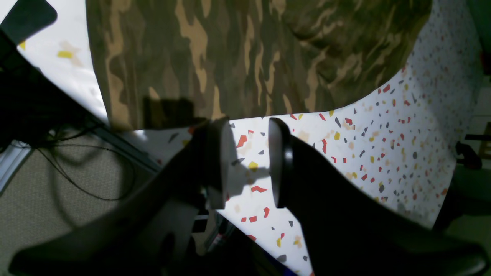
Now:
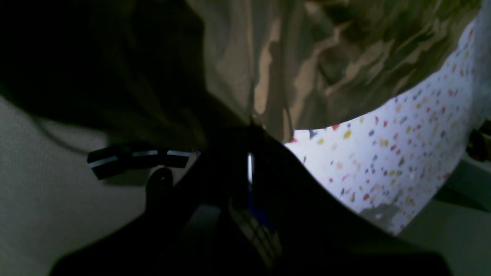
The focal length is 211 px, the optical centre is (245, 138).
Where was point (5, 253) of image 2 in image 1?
out of view
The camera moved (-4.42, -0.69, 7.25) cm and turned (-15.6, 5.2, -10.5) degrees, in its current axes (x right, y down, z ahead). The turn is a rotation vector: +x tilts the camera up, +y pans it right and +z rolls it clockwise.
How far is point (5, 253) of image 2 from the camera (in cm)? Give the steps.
In image 1: out of view, so can't triangulate
Depth ≈ 11.7 cm
